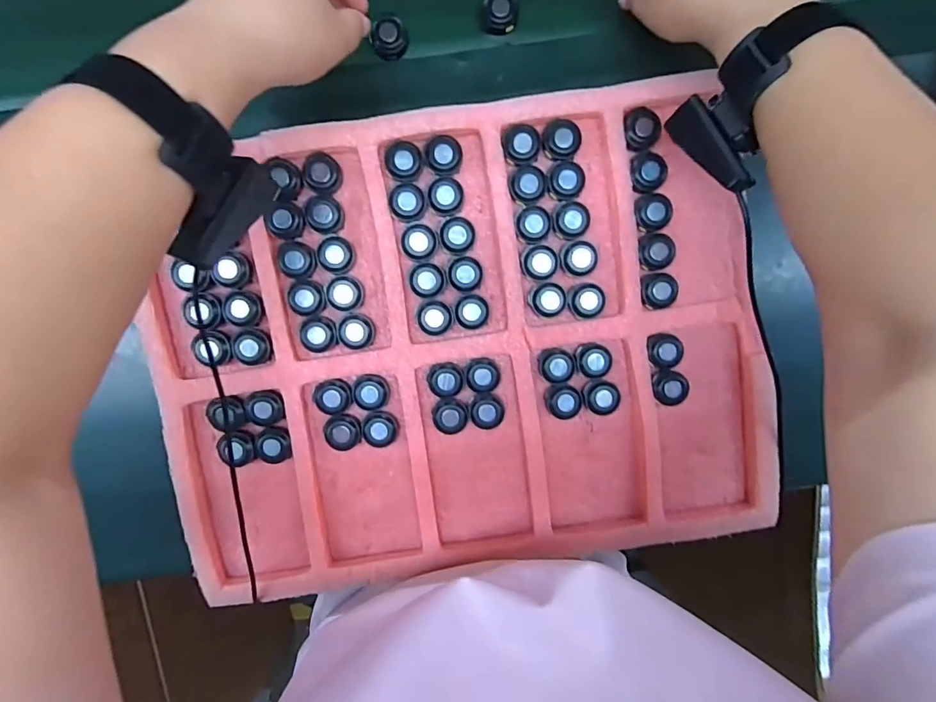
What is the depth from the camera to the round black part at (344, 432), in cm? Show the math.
Opposite edges: (323, 432), (361, 432)
Physical size parallel to the image plane ≈ 3.1 cm
Size in the image = 361 − 323 = 38 px
Focal length ≈ 440 px
Distance from the camera = focal length × physical size / size in the image = 440 × 3.1 / 38 = 35.9 cm
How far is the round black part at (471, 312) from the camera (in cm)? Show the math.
Opposite edges: (472, 294), (472, 329)
Physical size parallel to the image plane ≈ 2.8 cm
Size in the image = 329 − 294 = 35 px
Distance from the camera = focal length × physical size / size in the image = 440 × 2.8 / 35 = 35.2 cm
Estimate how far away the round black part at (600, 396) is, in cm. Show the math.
Opposite edges: (584, 398), (620, 398)
Physical size parallel to the image plane ≈ 3.0 cm
Size in the image = 620 − 584 = 36 px
Distance from the camera = focal length × physical size / size in the image = 440 × 3.0 / 36 = 36.7 cm
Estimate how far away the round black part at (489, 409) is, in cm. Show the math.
Opposite edges: (487, 393), (487, 429)
Physical size parallel to the image plane ≈ 3.0 cm
Size in the image = 429 − 393 = 36 px
Distance from the camera = focal length × physical size / size in the image = 440 × 3.0 / 36 = 36.7 cm
